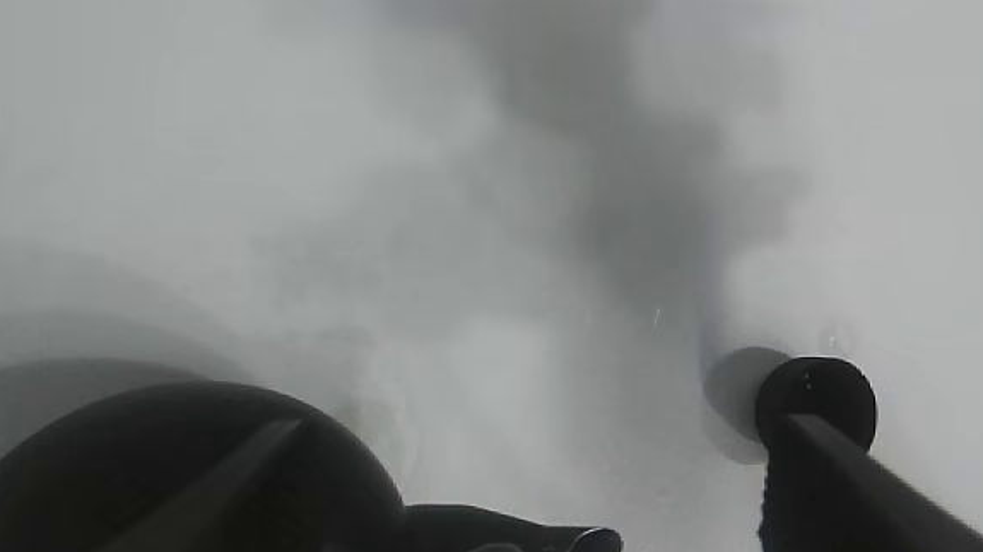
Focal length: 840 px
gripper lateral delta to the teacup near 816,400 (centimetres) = right 12.6
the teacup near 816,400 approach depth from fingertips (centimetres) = 22.3
